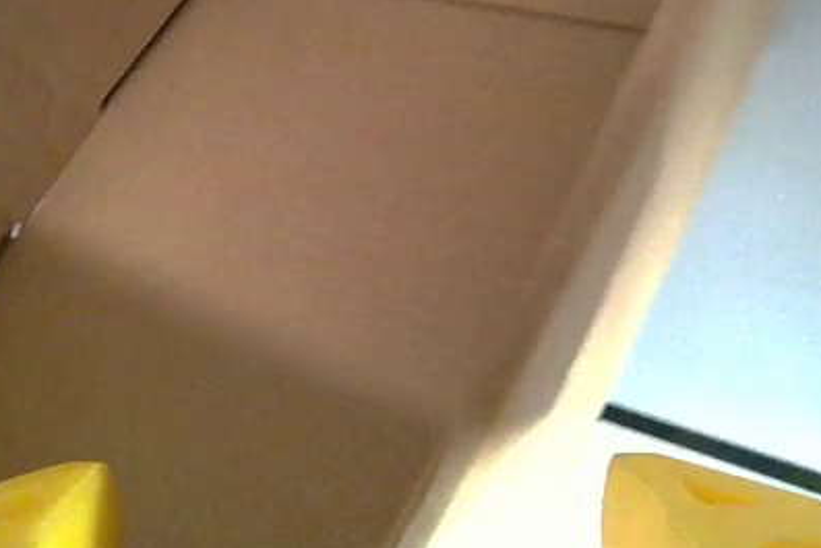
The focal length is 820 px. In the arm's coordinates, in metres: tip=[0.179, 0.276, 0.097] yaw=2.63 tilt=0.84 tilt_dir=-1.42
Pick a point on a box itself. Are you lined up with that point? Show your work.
Box itself: at (267, 183)
Where the gripper would land if it went straight down: (601, 430)
Error right in the picture ≈ -0.065 m
Error up in the picture ≈ 0.055 m
Picture right, in the arm's axes = (cos(yaw), sin(yaw)) = (cos(2.63), sin(2.63)) = (-0.872, 0.490)
Picture up, in the arm's axes = (-sin(yaw), cos(yaw)) = (-0.490, -0.872)
Move = error right × picture right + error up × picture up = -0.065 × (-0.872, 0.490) + 0.055 × (-0.490, -0.872) = (0.030, -0.080) m
Target = tip + move = (0.179, 0.276) + (0.030, -0.080) = (0.209, 0.196) m
Distance to move = √(0.030² + (-0.080)²) = 0.085 m
Lined up (within 0.02 m)? 0.085 ≥ 0.02, so no
